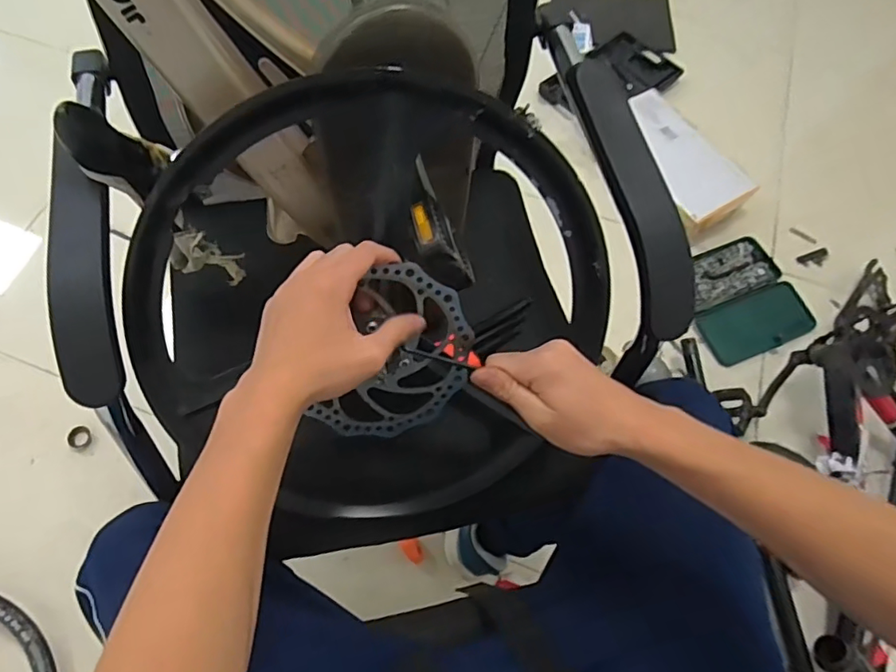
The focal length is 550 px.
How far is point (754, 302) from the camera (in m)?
1.163
